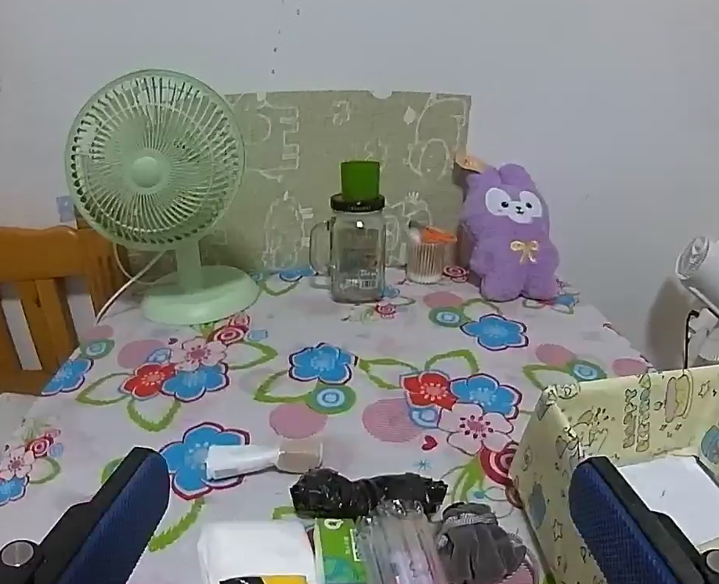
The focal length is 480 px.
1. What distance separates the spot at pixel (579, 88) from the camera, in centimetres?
That's 69.8 centimetres.
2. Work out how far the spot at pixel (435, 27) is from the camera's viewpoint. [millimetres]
About 651 millimetres.
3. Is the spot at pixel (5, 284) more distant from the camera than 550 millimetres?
Yes.
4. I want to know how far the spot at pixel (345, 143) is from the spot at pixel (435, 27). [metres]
0.231 metres
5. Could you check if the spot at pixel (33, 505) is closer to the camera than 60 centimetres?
Yes.
